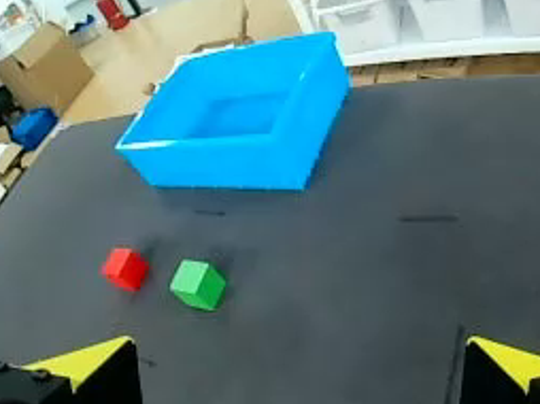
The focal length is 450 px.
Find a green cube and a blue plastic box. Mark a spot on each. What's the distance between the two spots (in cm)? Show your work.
Green cube: pixel (196, 285), depth: about 34.7 cm
Blue plastic box: pixel (243, 115), depth: about 54.6 cm
Offset in the image plane: about 16.8 cm
Depth offset = 54.6 - 34.7 = 19.9 cm
Distance = sqrt(offset in the image plane^2 + depth offset^2) = sqrt(16.8^2 + 19.9^2) = 26.0 cm
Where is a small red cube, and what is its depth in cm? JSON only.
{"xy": [124, 266], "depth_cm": 40.2}
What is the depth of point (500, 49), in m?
1.41
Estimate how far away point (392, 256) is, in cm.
33.3
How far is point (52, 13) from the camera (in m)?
3.97
